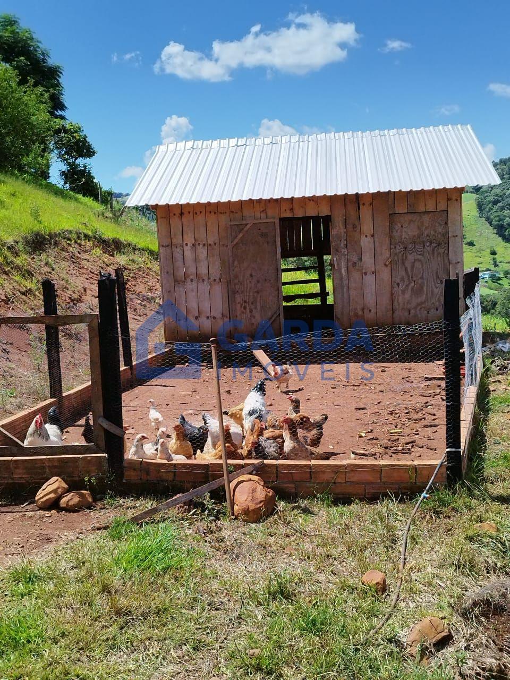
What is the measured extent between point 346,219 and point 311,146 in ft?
9.42

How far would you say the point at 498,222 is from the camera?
5481cm

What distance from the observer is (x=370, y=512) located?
451 cm

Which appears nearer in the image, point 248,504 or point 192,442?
point 248,504

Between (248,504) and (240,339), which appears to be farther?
(240,339)

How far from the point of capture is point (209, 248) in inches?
442

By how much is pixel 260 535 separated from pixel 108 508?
140cm

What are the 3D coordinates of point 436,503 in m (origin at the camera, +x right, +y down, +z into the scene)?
(1.37, 1.24, 4.52)

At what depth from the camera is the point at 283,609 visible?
3316mm

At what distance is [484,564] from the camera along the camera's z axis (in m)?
3.70

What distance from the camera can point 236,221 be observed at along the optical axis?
437 inches

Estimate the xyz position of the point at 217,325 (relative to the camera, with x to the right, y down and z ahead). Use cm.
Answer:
(-72, -28, 1129)

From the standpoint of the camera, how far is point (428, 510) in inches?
176

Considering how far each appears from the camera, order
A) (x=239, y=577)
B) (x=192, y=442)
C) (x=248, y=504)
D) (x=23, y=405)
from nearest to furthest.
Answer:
(x=239, y=577)
(x=248, y=504)
(x=192, y=442)
(x=23, y=405)

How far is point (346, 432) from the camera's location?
21.3 feet

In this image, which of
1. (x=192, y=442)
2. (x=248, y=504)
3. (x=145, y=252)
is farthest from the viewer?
(x=145, y=252)

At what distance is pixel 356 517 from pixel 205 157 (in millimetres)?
10129

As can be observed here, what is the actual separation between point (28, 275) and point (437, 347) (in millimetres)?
9788

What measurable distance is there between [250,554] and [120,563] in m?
0.85

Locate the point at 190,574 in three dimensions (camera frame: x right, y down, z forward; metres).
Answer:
(-0.40, 1.46, 3.72)

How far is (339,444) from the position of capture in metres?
6.07

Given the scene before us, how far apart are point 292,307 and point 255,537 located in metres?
11.1

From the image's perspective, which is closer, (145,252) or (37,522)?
(37,522)
